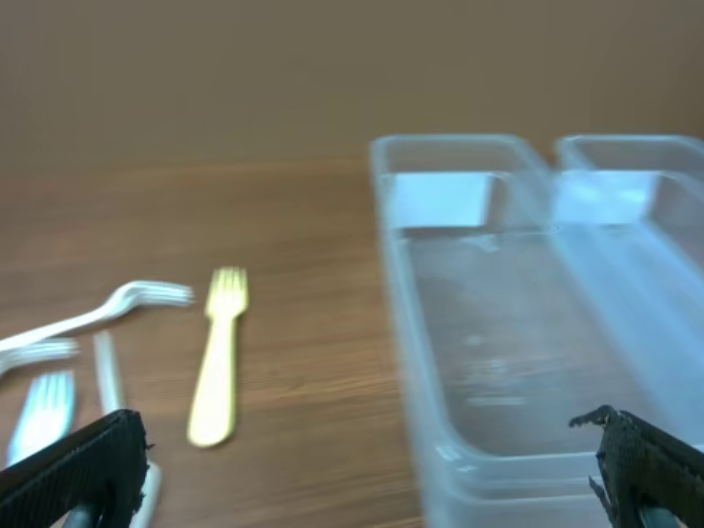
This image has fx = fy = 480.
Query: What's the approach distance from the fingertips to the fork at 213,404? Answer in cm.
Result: 15.9 cm.
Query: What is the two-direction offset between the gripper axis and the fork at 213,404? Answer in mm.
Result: Left by 102 mm / down by 138 mm.
